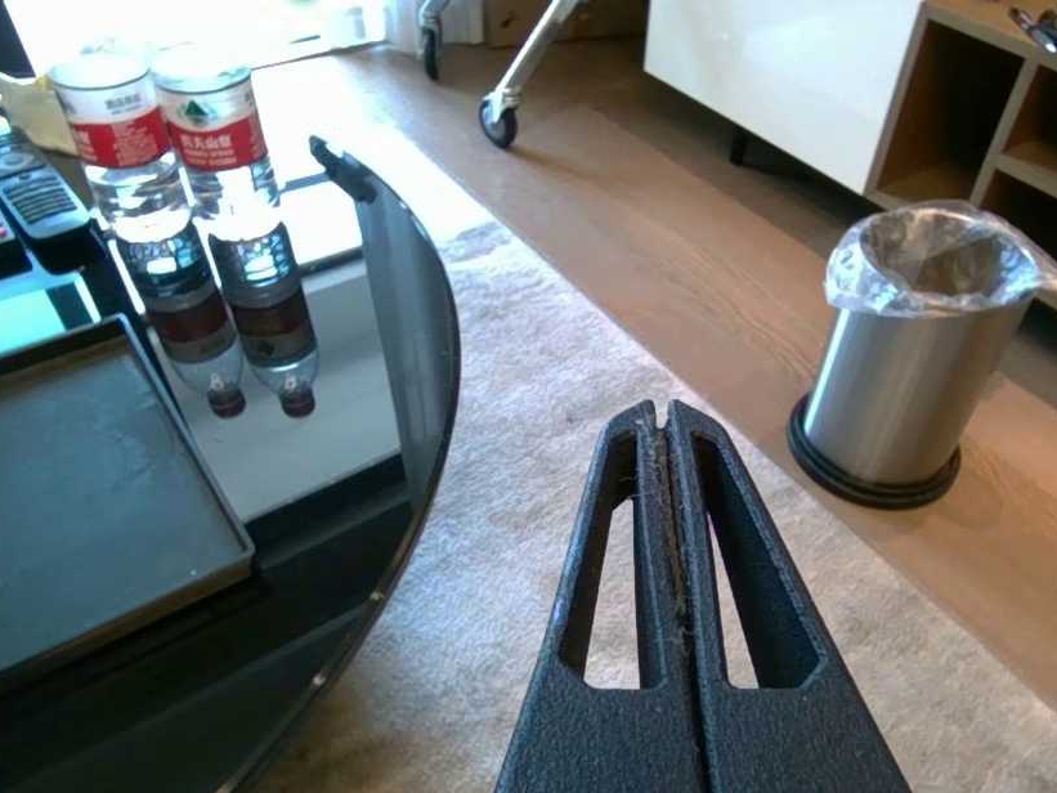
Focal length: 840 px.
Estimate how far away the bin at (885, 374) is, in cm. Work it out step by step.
Physical size ≈ 37.9 cm
Edge pixels: (807, 472), (1006, 223)
Apparent size = √((1006 - 807)² + (472 - 223)²) = 319 px
Distance from the camera = focal length × physical size / apparent size = 840 × 37.9 / 319 = 99.8 cm
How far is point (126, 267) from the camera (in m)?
0.64
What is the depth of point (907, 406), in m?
0.98
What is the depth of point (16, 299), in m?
0.60
